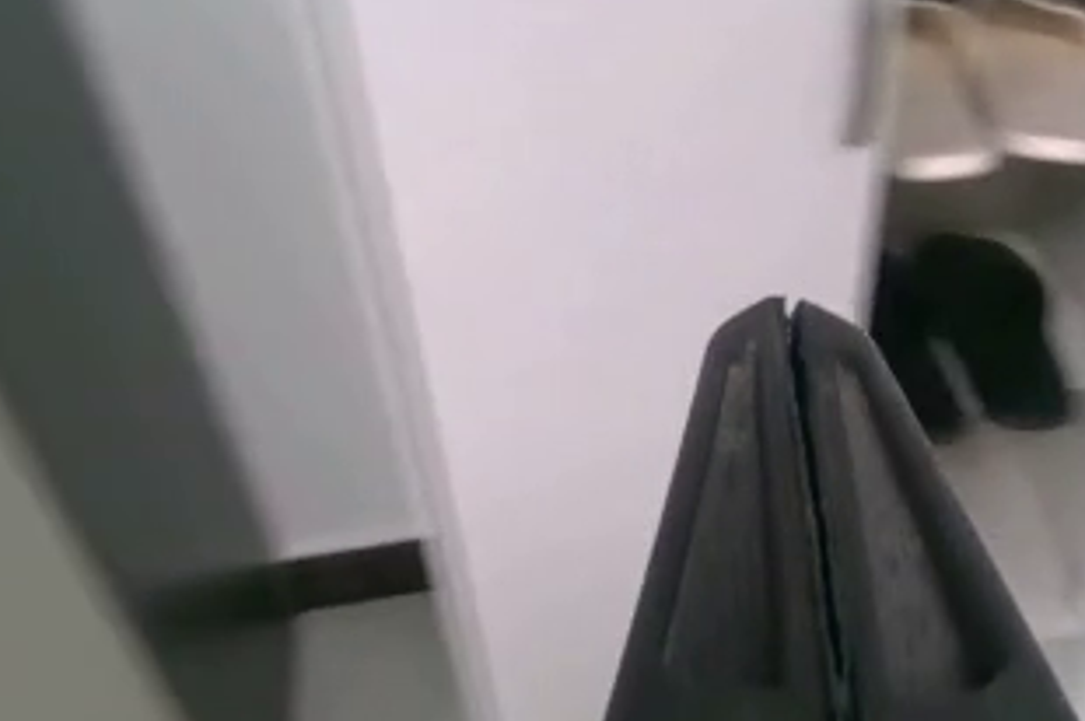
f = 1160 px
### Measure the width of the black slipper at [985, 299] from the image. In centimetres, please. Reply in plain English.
Width-wise, the black slipper at [985, 299] comes in at 7.6 centimetres.

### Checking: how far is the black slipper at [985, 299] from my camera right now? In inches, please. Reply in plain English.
Seen from the camera, the black slipper at [985, 299] lies at a depth of 32.3 inches.

